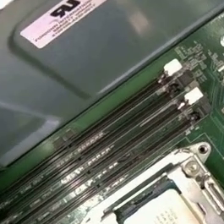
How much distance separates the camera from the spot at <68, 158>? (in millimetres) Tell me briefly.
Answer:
Maybe 213 mm.
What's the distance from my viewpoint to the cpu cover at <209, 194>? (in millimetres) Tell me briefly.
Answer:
The cpu cover at <209, 194> sits about 192 mm away.
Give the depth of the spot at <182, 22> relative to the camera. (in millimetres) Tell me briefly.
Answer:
Approximately 188 mm.
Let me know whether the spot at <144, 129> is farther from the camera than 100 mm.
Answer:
yes
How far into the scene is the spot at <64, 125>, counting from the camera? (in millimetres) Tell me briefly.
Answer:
That's 218 mm.
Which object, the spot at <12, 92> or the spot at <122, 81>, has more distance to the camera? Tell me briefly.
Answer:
Farther: the spot at <122, 81>
